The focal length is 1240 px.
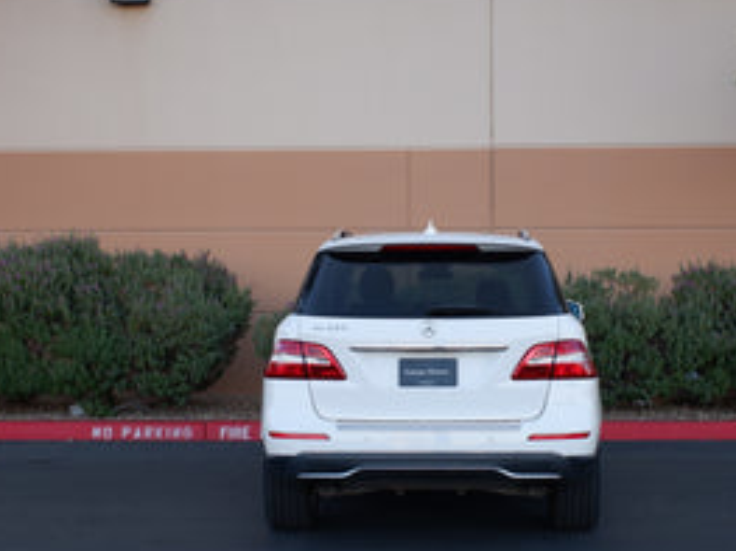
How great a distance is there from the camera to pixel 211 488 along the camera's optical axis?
9.28 meters

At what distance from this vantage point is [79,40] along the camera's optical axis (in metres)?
14.8

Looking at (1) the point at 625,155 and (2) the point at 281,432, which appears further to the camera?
(1) the point at 625,155

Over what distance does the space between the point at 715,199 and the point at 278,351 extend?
8644mm

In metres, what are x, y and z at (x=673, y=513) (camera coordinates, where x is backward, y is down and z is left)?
(-8.12, 1.57, -2.01)

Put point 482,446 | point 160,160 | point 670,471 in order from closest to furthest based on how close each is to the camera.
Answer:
point 482,446 → point 670,471 → point 160,160

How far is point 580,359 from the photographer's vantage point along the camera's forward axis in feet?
22.3

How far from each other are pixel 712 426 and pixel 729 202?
11.6 feet

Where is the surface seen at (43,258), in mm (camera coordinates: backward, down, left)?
(-12801, -168, 3291)

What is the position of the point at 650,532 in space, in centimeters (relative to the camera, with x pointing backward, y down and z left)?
(-750, 157, -172)

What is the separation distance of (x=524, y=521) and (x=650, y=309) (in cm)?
486

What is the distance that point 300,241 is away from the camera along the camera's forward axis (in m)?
14.5

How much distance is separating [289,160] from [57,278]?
3257 millimetres

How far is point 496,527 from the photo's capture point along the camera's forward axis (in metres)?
7.74

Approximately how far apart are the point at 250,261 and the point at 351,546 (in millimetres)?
7676

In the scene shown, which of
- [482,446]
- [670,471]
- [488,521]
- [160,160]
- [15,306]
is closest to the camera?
[482,446]

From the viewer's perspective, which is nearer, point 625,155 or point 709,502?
point 709,502

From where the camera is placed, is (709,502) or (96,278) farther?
(96,278)

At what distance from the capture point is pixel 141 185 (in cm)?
1473

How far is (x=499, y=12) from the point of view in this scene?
14.4 meters

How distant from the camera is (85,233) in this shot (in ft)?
48.0

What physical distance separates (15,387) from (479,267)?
6.81 meters

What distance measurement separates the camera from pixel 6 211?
14852 millimetres
